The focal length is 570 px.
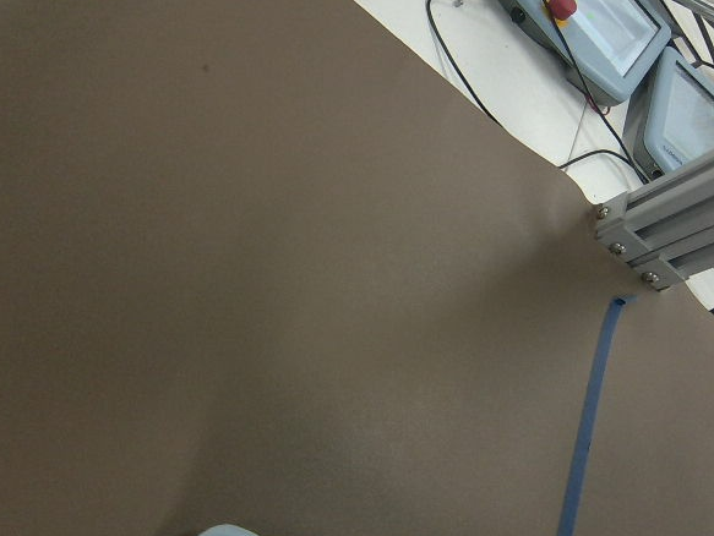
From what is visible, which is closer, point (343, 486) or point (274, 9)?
point (343, 486)

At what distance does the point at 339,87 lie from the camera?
323mm

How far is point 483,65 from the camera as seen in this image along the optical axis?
576mm

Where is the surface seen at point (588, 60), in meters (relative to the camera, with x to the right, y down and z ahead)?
(0.251, -0.225, 0.618)

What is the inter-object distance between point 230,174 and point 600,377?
0.803 feet

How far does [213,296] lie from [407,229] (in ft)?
0.377

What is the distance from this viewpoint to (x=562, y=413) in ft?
1.038

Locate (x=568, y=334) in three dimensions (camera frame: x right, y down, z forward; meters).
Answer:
(0.128, 0.040, 0.341)

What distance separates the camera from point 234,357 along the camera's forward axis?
23.8 cm

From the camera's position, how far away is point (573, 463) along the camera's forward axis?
1.006 feet

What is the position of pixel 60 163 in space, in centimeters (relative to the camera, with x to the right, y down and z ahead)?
(-12.0, -4.3, 23.3)

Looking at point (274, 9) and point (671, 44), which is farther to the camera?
point (671, 44)

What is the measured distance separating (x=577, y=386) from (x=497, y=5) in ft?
1.527

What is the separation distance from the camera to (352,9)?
0.351m

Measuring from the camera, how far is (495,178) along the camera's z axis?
360mm

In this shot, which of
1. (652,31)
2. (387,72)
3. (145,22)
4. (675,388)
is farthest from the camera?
(652,31)

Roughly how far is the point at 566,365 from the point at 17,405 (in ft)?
0.901

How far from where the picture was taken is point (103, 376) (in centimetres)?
21.2

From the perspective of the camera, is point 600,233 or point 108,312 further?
point 600,233

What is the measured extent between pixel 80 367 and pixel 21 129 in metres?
0.101

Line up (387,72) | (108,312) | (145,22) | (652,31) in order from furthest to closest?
(652,31) > (387,72) > (145,22) > (108,312)

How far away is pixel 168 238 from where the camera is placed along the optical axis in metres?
0.244

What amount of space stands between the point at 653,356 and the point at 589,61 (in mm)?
379
